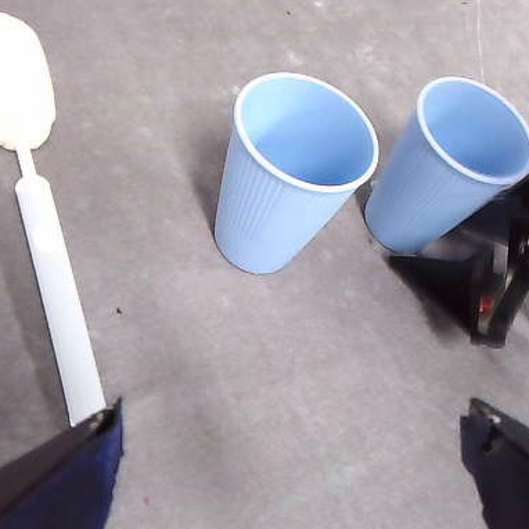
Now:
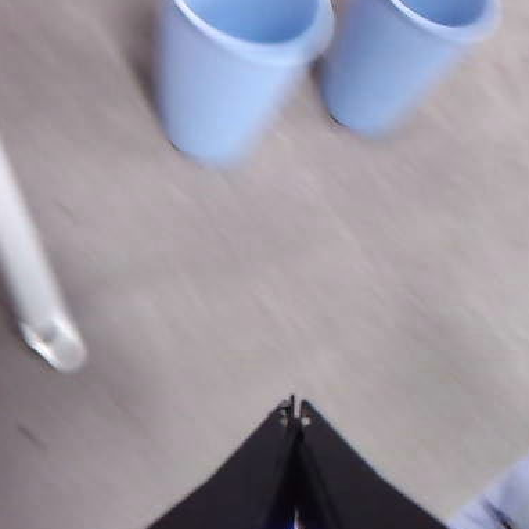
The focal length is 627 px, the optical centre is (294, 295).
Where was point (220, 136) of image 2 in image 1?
[269, 253]
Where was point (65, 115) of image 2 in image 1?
[129, 225]
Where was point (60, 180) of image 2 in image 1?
[117, 283]
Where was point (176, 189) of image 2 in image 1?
[223, 297]
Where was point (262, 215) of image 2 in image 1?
[301, 327]
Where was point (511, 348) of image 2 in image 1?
out of view
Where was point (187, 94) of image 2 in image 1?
[243, 215]
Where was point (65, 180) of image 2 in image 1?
[122, 284]
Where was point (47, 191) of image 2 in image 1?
[105, 293]
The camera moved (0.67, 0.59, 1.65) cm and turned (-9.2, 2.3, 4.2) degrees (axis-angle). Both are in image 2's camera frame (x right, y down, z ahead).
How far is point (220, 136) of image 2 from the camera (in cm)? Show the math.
Match in image 1: (269, 253)
Lens distortion: small
Without the rotation = (269, 253) rotated by (9.2, -2.3, -4.2) degrees = (236, 153)
Disparity in y = 153 − 136 = 17 px
Pixels from centre = 153 − 295 = -142 px
Depth = (focal length × move down − pixels from centre × move ahead) ÷ disparity = (627 × 0.59 − (-142) × 1.65) ÷ 17 = (369.93 − (-234.3)) ÷ 17 = 604.23 ÷ 17 = 35.5 cm
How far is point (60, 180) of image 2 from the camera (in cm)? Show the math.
Match in image 1: (117, 283)
Lens distortion: small
Without the rotation = (117, 283) rotated by (9.2, -2.3, -4.2) degrees = (82, 195)
Disparity in x = 82 − 60 = 22 px
Pixels from centre = 82 − 294 = -212 px
Depth = (focal length × move right − pixels from centre × move ahead) ÷ disparity = (627 × 0.67 − (-212) × 1.65) ÷ 22 = (420.09 − (-349.8)) ÷ 22 = 769.89 ÷ 22 = 35.0 cm
